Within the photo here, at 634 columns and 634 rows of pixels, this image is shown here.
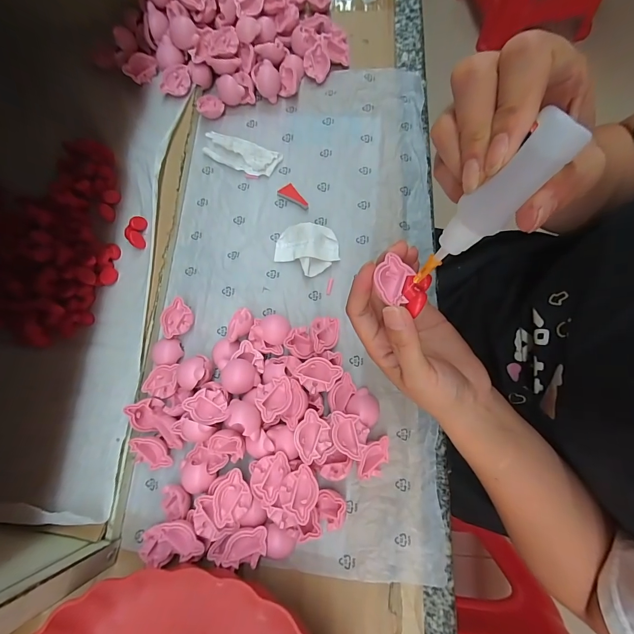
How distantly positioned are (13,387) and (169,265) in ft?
0.577

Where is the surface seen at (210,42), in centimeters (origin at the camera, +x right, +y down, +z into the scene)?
(-11.2, -28.9, 35.7)

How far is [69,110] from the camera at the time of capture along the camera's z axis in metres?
0.378

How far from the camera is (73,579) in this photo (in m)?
0.235

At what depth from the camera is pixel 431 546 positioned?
26.2cm

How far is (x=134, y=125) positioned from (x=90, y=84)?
0.090 m

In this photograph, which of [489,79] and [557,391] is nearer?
[489,79]

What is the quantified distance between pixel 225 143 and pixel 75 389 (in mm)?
281

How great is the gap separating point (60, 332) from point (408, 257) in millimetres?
314

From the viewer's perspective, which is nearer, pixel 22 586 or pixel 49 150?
pixel 22 586

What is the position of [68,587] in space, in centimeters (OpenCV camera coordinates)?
(-16.9, 18.5, 23.1)

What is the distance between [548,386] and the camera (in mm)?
269

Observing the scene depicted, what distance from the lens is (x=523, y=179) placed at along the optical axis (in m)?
0.129

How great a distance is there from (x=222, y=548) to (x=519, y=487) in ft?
0.729

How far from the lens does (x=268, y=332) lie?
0.292 m

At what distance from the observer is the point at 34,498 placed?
271 mm

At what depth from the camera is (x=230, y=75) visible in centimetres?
36.3

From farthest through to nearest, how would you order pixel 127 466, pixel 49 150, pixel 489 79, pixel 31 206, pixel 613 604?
pixel 49 150
pixel 31 206
pixel 127 466
pixel 613 604
pixel 489 79

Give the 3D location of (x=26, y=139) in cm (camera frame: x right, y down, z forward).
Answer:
(-32.4, -19.8, 37.7)

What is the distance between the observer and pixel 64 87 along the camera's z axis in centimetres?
38.5

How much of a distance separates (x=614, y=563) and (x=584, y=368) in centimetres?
13.0

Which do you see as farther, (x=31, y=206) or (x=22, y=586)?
(x=31, y=206)

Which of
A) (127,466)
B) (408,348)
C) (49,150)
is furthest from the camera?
(49,150)
